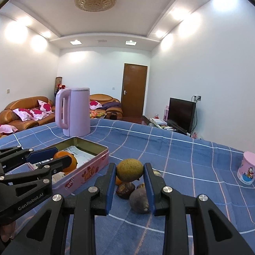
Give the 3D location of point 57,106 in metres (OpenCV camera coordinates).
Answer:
(-0.271, -0.086, 0.404)

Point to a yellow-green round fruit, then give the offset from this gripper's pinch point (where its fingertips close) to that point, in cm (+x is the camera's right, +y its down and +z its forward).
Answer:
[129, 169], offset (0.0, -0.6, -2.1)

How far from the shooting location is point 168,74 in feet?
8.274

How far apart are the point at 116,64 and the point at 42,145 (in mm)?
4307

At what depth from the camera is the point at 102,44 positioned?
11.632ft

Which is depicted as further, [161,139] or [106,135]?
[106,135]

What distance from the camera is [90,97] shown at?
12.403ft

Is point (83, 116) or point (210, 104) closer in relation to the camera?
point (83, 116)

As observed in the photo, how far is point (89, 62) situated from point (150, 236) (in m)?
4.738

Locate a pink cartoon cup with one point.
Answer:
[250,168]

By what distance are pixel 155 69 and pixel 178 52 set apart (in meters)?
1.470

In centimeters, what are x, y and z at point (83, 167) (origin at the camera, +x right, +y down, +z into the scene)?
(-9.5, 8.4, 23.6)

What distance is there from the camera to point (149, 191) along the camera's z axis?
0.263 ft

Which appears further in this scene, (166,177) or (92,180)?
(166,177)

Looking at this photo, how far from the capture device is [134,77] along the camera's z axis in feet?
13.761

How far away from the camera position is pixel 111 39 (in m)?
3.144

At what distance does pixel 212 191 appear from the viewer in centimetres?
21.6

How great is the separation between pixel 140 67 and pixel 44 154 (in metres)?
4.608

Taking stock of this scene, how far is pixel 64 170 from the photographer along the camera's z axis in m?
0.157
